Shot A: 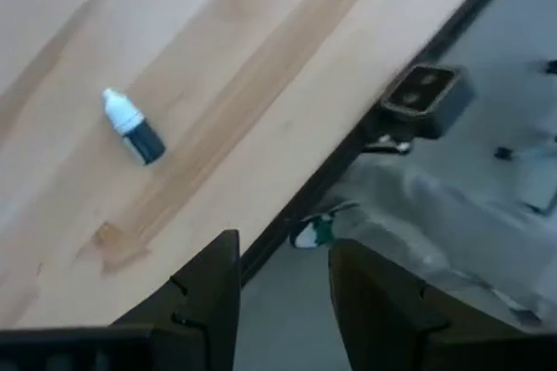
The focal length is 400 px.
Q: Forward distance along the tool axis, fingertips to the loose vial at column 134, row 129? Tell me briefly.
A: 12.9 cm from the fingertips.
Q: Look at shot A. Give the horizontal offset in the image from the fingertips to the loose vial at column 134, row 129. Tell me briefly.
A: Approximately 8.0 cm to the left.
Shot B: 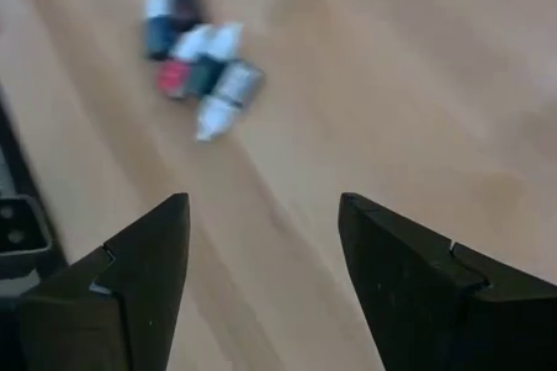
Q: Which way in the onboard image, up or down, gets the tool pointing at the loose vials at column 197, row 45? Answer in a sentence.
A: Nudge it up.
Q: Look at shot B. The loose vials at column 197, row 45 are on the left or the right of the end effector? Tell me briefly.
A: From what I can see, left.
